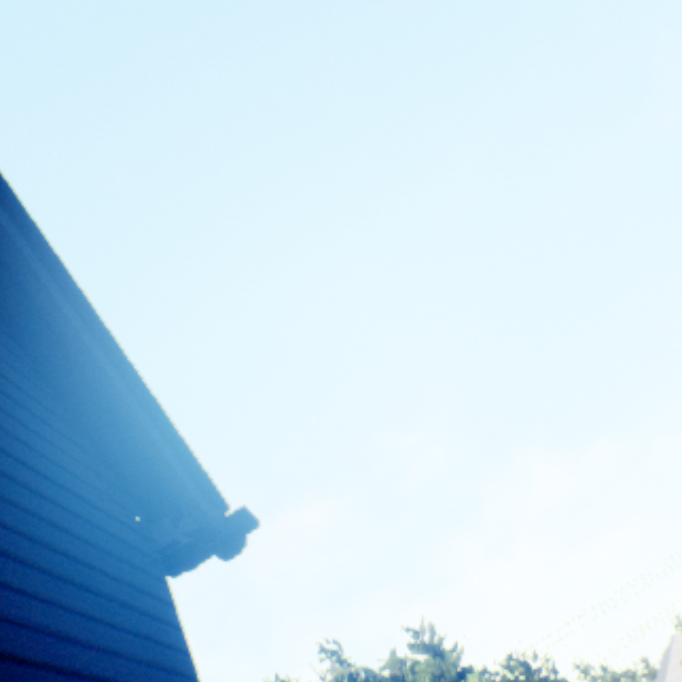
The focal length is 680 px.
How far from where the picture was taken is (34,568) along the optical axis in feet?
10.6

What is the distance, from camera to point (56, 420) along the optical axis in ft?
14.5

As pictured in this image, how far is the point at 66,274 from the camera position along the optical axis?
14.9 feet

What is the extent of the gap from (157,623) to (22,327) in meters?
2.06

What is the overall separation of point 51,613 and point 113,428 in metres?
1.73

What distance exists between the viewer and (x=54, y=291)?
4407 mm

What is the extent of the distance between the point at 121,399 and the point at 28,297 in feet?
2.87

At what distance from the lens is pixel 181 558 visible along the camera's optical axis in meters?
4.85

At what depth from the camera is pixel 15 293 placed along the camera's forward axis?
177 inches

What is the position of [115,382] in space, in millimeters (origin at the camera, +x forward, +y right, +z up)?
(4507, -1433, -276)

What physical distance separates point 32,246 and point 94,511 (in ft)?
5.61

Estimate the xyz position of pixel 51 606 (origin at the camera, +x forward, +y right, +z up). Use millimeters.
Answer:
(3170, -1297, -1214)

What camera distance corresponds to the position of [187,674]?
404cm

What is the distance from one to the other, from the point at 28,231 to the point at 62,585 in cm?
225

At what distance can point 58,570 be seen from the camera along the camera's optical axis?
340 centimetres

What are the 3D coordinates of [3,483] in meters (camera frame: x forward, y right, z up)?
(3.40, -1.61, -0.70)

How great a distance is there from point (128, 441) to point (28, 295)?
114cm

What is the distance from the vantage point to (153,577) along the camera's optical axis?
173 inches
